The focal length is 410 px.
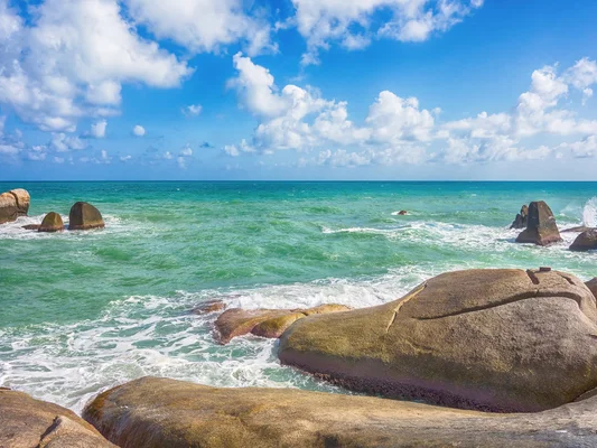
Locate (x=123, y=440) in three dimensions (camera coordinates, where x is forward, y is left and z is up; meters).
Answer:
(5.13, 2.19, -2.72)

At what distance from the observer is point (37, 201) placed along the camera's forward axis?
193 ft

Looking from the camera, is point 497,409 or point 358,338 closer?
point 497,409

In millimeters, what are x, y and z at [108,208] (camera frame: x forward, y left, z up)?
(47191, 21966, 1735)

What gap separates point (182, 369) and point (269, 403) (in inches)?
158

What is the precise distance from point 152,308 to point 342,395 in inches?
343

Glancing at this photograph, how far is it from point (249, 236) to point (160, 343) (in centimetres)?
1648

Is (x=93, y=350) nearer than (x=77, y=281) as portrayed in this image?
Yes

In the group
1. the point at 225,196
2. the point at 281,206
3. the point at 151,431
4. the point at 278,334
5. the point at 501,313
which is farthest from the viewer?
the point at 225,196

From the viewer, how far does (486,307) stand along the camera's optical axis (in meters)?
7.76

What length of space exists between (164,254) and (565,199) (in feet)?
242

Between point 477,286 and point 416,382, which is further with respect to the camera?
point 477,286

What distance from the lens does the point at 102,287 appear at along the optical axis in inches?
595

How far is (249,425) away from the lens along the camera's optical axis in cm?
461

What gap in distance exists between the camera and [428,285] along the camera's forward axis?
9438 mm

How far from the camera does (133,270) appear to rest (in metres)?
17.7

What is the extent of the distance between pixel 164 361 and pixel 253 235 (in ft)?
59.4

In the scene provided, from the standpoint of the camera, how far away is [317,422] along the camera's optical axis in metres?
4.42

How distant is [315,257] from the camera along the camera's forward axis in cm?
2027

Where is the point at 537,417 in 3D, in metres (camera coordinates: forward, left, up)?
(3.91, -2.33, -1.89)

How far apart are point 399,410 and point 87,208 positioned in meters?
29.3

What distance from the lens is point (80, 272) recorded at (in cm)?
1712

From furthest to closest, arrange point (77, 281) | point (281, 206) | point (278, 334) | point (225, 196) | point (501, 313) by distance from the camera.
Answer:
point (225, 196) → point (281, 206) → point (77, 281) → point (278, 334) → point (501, 313)
